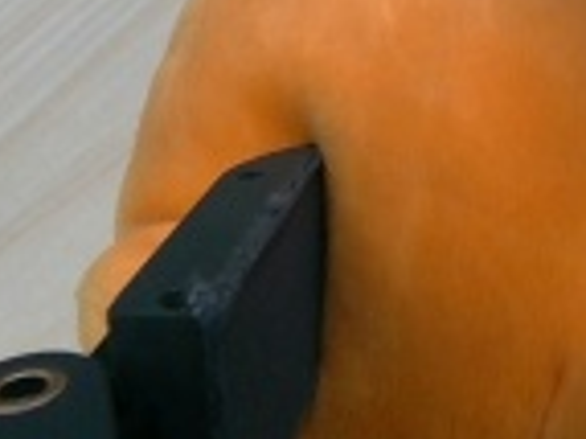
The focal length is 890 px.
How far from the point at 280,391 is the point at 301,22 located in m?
0.04

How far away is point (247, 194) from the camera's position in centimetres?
8.5

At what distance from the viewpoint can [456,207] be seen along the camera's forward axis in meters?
0.08

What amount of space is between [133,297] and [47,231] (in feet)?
0.49

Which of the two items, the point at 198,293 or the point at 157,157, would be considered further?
the point at 157,157

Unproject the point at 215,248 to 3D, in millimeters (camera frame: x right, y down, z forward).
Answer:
(-6, 2, 76)

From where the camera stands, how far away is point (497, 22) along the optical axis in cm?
8.0

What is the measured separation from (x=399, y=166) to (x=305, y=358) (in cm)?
2.0

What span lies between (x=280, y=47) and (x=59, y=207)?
0.14m

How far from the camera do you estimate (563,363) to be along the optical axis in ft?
0.26

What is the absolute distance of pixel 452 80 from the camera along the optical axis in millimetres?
82

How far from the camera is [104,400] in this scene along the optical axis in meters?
0.07

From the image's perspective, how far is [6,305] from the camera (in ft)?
0.68

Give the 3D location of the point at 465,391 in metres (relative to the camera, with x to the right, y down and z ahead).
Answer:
(0.016, 0.016, 0.084)

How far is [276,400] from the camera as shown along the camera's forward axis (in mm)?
81

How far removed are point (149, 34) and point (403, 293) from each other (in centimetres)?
17.7

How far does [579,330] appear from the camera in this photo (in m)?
0.08

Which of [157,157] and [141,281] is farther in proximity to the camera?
[157,157]

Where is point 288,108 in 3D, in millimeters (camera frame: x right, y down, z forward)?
(0, -11, 93)

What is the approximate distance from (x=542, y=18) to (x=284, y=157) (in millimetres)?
30
